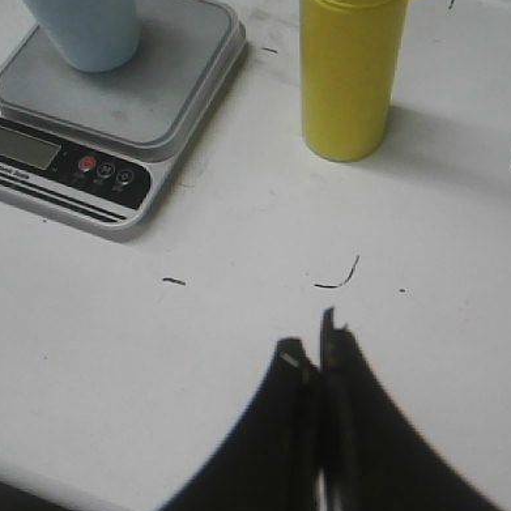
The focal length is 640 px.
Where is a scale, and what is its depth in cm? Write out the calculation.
Location: (69, 145)
Endpoints: (16, 50), (188, 147)
Apparent size = √((188 - 16)² + (147 - 50)²) = 197 px
True size ≈ 14.7 cm
Depth = focal length × true size / apparent size = 640 × 14.7 / 197 = 47.8 cm
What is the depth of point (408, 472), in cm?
7.2
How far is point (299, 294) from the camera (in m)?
0.413
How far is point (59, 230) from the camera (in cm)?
43.6
